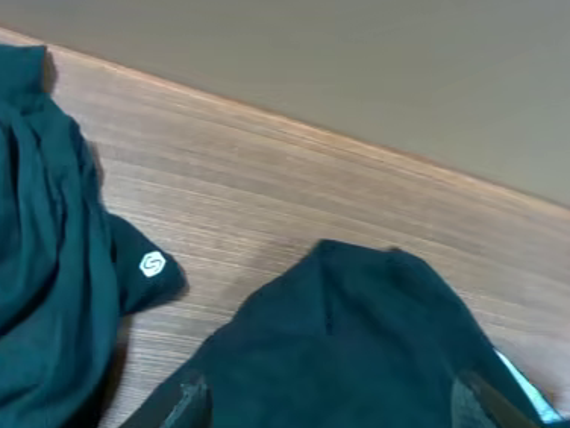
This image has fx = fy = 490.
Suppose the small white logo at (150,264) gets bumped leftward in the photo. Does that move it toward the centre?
no
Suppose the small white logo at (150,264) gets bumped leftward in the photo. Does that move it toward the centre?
no
